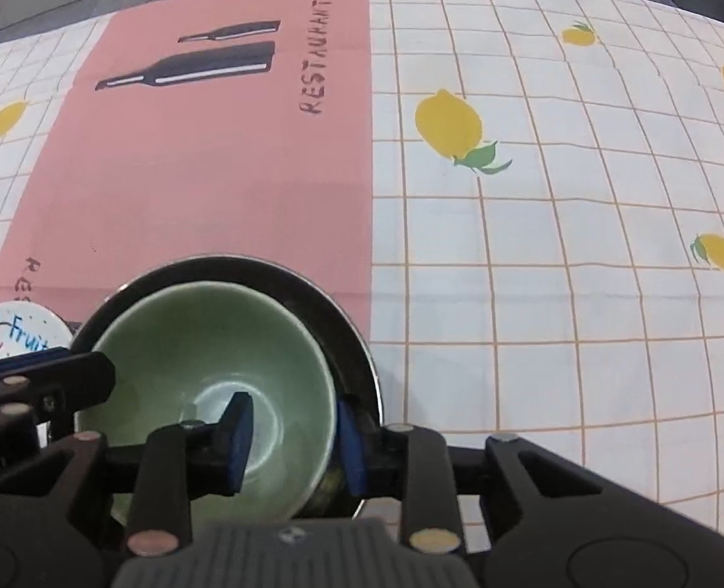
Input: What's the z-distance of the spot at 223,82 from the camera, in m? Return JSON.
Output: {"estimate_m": 0.351}
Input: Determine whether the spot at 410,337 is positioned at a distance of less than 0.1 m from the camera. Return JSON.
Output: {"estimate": false}
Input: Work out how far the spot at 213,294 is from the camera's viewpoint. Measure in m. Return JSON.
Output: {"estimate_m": 0.155}
